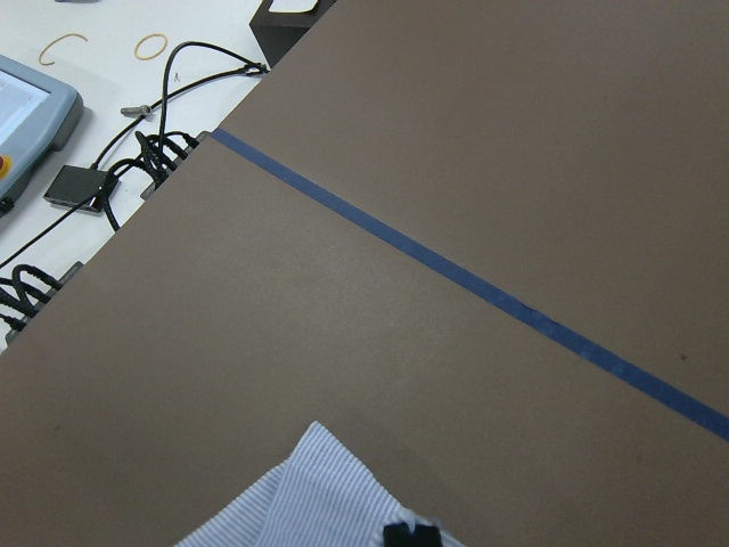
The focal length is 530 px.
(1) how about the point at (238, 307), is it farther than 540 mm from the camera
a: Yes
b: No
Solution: b
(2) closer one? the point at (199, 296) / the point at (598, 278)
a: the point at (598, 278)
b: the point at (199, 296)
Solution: a
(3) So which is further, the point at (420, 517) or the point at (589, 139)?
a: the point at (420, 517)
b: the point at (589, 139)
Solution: b
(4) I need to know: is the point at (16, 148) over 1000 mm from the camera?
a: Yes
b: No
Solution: b
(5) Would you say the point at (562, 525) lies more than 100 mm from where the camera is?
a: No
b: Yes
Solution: b
